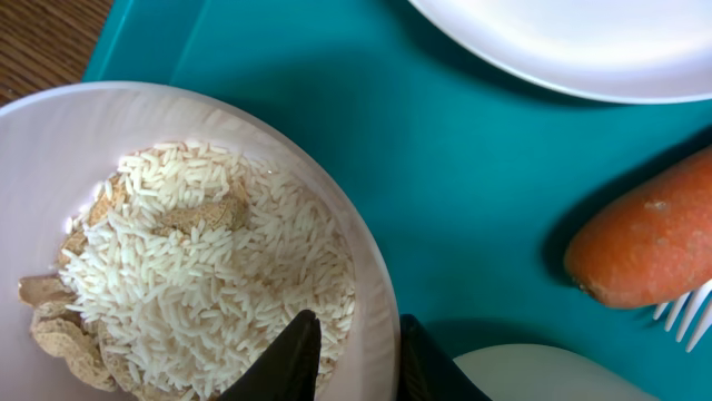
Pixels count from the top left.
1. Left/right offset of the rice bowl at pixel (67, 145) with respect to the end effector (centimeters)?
Left by 7.4cm
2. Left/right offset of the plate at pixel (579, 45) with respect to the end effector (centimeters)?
Right by 6.8cm
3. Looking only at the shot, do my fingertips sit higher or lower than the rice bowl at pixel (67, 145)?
Lower
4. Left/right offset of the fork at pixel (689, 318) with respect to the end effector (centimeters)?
Right by 11.4cm
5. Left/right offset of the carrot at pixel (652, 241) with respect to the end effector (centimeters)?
Right by 8.2cm
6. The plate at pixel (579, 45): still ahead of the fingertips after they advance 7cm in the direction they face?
No
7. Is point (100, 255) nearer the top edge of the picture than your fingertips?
Yes
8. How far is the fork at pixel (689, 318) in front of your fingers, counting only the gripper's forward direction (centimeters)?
About 2.2cm
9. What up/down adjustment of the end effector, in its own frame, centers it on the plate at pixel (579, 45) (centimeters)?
Up by 6.7cm
